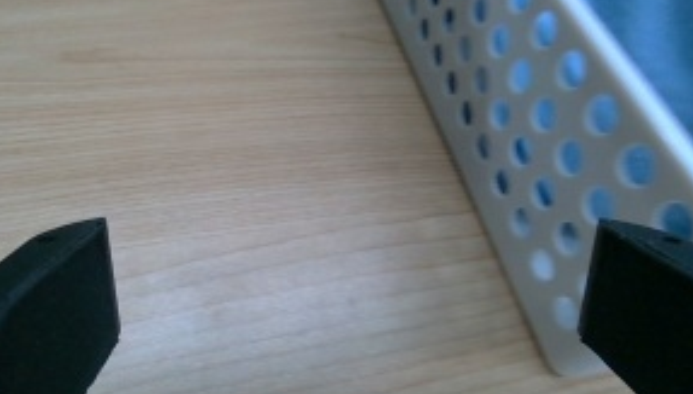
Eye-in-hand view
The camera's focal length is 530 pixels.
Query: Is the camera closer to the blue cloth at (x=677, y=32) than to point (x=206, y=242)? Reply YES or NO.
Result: YES
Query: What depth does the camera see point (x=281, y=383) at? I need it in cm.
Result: Approximately 14.5 cm.
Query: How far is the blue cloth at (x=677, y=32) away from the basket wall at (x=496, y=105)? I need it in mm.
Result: Straight line: 48 mm.
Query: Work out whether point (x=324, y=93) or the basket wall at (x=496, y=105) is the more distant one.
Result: Point (x=324, y=93), by depth.
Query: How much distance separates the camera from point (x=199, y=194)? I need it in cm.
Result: Estimated at 17.7 cm.
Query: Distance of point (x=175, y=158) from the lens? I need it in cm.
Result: Roughly 18.4 cm.
